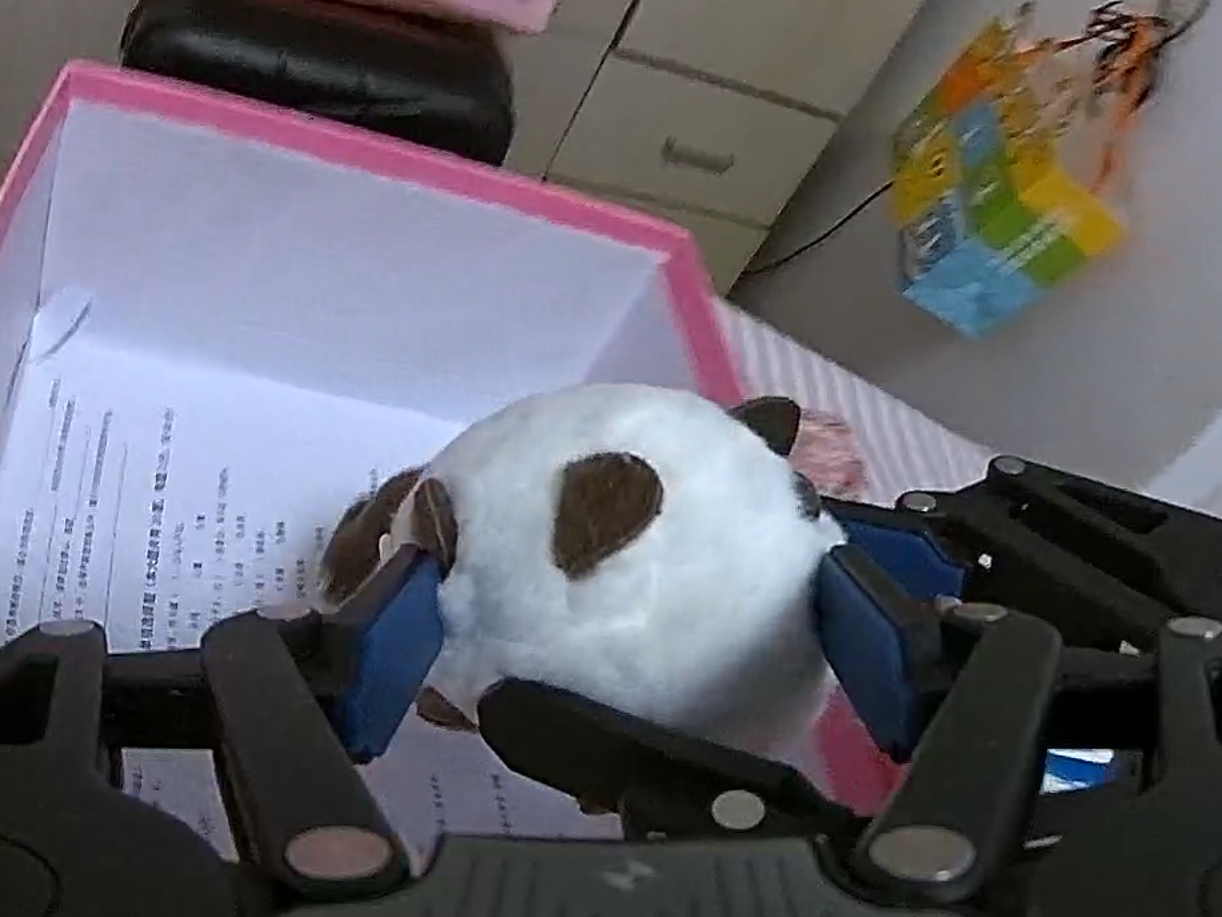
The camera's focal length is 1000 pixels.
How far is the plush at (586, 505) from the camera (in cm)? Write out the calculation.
Actual size ≈ 4.7 cm
Edge pixels: (570, 689), (598, 385)
Size in pixels = √((598 − 570)² + (689 − 385)²) = 305 px
Distance = focal length × actual size / size in pixels = 1000 × 4.7 / 305 = 15.4 cm
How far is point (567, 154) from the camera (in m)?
1.171
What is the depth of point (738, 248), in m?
1.371
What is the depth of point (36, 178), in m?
0.226
